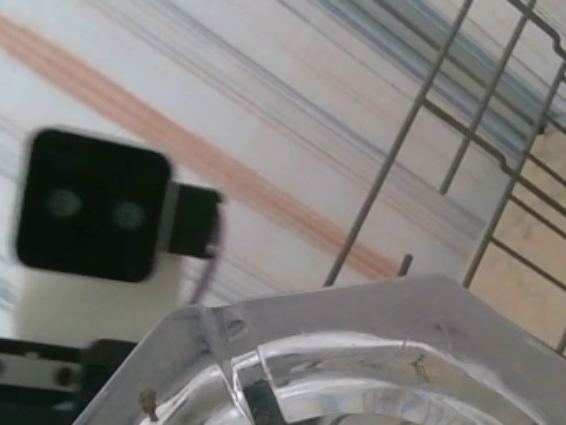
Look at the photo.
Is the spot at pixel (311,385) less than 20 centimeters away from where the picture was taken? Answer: yes
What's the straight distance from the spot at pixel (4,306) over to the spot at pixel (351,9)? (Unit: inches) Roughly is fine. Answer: 19 inches
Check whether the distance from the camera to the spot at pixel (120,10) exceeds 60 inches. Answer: no
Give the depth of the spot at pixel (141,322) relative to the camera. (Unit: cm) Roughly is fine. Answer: 20 centimeters
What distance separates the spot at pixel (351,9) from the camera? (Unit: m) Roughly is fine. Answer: 0.75 meters
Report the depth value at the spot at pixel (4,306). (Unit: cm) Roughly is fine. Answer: 68 centimeters
